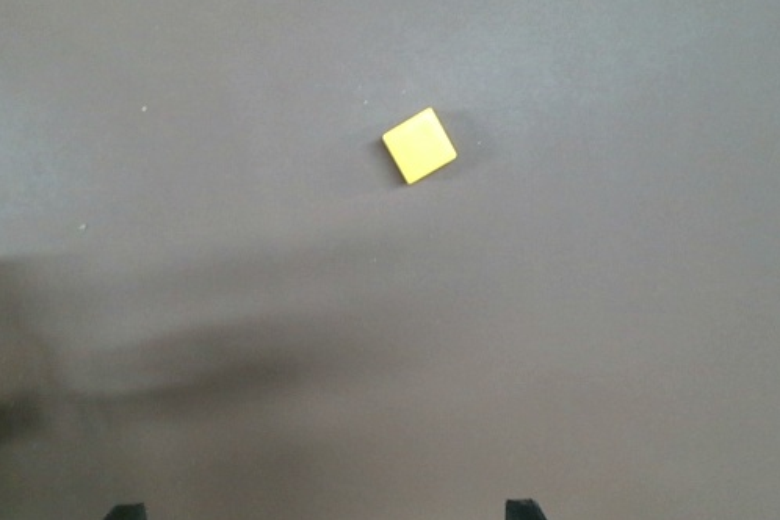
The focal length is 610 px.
The yellow cube near 420,148 measures 0.050 m across.
